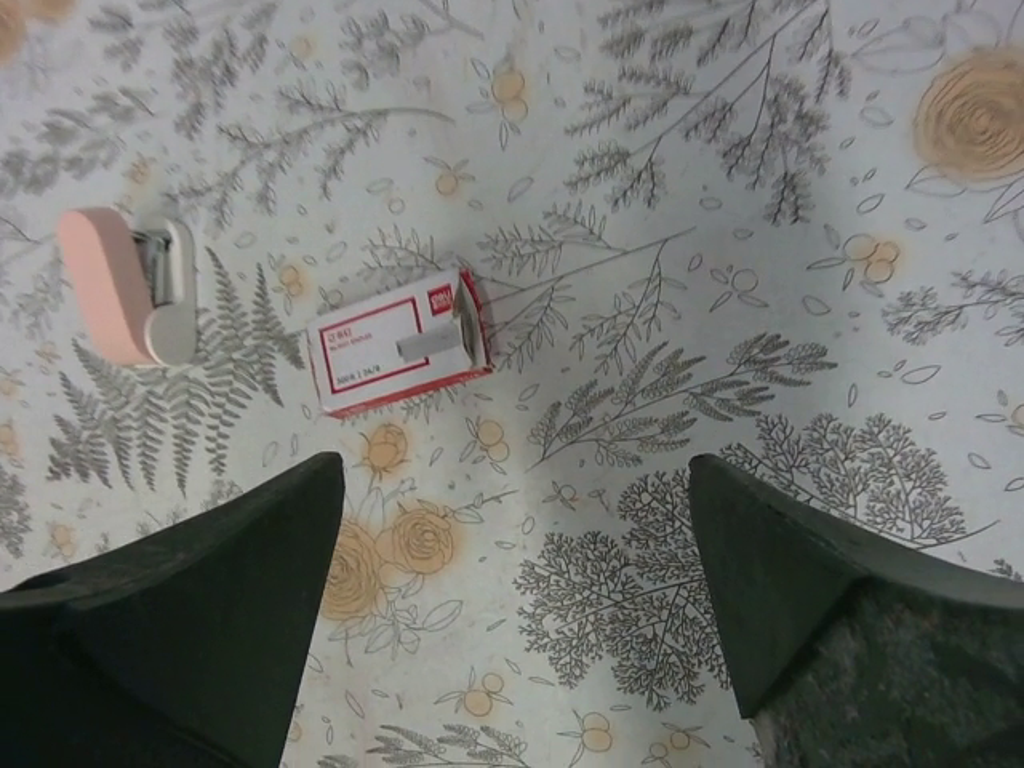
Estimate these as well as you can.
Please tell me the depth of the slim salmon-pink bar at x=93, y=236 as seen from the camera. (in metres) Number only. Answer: 0.233
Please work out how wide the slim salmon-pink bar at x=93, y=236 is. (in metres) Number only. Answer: 0.025
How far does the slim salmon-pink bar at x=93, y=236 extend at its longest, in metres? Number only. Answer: 0.061
